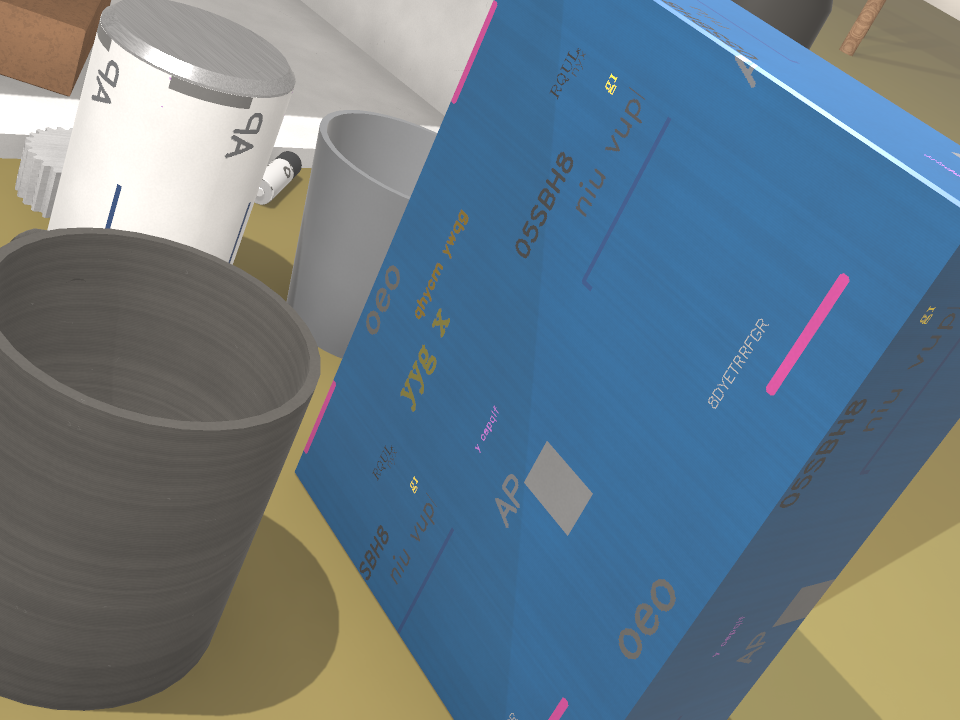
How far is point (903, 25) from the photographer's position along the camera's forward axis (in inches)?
123.13

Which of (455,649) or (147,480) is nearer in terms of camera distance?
(147,480)

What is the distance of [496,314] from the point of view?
324 millimetres

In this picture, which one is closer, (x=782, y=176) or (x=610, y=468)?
(x=782, y=176)

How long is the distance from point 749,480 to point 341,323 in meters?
0.253

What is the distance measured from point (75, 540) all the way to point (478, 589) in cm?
12.1

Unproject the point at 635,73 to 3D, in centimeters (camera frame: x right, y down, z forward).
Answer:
(3.9, -7.3, 28.3)

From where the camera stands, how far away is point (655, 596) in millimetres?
281

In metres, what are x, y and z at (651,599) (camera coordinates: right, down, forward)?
(0.043, 0.060, 0.282)

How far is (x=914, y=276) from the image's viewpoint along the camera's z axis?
228 mm

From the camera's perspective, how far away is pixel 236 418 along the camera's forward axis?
1.076 feet

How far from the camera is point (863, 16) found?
2049 millimetres

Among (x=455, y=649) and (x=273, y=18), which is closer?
(x=455, y=649)

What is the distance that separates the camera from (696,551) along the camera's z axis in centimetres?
27.1

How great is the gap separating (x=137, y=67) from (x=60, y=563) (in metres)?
0.199

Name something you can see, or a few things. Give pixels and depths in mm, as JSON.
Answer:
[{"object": "battery", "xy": [278, 176], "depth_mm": 583}, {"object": "mug", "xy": [126, 486], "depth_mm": 253}]

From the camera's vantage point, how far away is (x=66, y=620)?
0.896 ft

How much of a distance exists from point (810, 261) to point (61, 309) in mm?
199
